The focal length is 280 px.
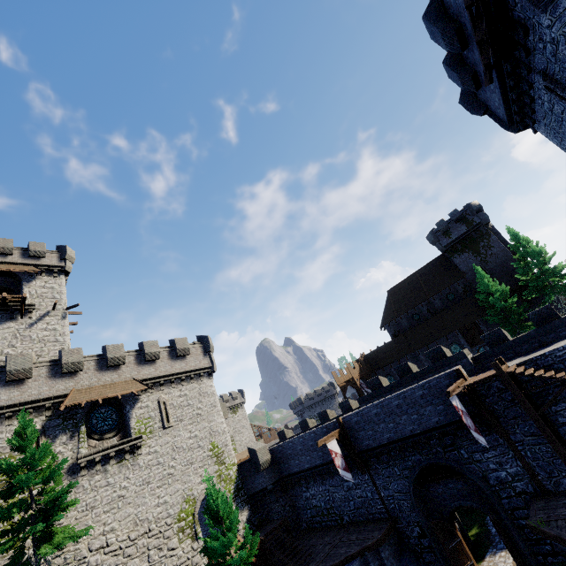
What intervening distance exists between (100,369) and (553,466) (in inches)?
1186

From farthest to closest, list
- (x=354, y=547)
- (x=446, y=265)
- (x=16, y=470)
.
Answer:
(x=446, y=265) → (x=354, y=547) → (x=16, y=470)

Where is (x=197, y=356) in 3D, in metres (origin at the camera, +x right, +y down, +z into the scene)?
(-8.83, 7.64, 29.30)

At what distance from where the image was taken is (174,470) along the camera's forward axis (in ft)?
74.0

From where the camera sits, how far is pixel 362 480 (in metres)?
21.6

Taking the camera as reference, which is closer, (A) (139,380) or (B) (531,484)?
(B) (531,484)

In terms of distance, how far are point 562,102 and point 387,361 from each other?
41.0 m

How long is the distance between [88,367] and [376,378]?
945 inches

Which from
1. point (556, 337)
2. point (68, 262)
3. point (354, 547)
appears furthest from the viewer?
point (68, 262)

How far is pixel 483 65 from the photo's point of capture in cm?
876

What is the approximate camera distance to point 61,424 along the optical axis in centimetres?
1992

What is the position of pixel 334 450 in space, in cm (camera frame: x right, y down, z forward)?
(366, 1184, 2000)

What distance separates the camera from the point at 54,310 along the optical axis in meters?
28.8

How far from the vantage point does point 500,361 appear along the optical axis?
16078 millimetres

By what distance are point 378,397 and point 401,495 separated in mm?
6782

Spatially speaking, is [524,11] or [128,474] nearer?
[524,11]

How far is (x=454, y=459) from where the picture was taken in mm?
17578

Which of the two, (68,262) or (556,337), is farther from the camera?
(68,262)

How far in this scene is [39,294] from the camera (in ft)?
94.3

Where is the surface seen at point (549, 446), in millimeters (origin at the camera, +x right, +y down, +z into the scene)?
(13831, 8464, 14680)

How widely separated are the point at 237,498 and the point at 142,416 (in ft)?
35.1

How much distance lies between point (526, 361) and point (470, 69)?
15.0 m

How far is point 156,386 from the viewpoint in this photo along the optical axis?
2544 cm
